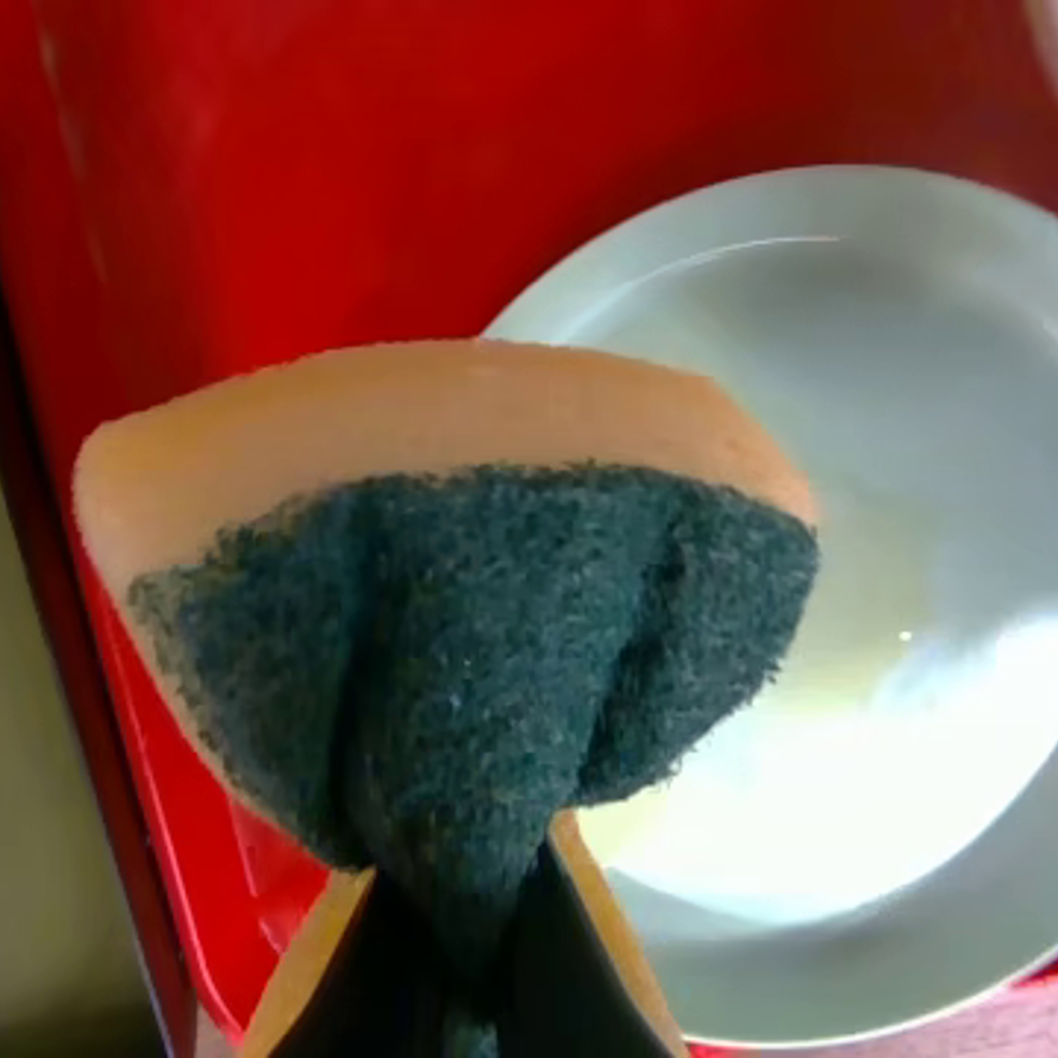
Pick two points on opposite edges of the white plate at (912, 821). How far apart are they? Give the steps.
Real span ≈ 18.5 cm
Opposite edges: (822, 169), (983, 991)
Span in the image = √((983 - 822)² + (991 - 169)²) = 838 px
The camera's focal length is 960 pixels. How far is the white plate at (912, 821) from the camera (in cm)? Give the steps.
Distance from the camera = focal length × real span / span in the image = 960 × 18.5 / 838 = 21.2 cm
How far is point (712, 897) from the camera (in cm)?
22.3
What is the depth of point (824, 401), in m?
0.20
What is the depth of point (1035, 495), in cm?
20.8
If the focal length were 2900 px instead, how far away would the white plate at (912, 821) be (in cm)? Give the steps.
Distance from the camera = focal length × real span / span in the image = 2900 × 18.5 / 838 = 64.0 cm
